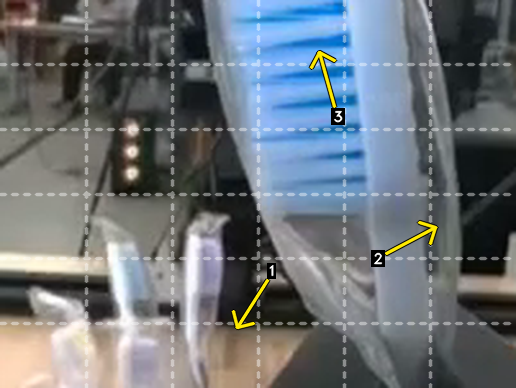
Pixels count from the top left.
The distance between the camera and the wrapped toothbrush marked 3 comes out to 8.6 centimetres.
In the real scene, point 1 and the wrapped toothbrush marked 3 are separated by 64.1 centimetres, point to point.
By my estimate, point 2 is 8.7 centimetres from the camera.
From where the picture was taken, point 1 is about 71.4 centimetres away.
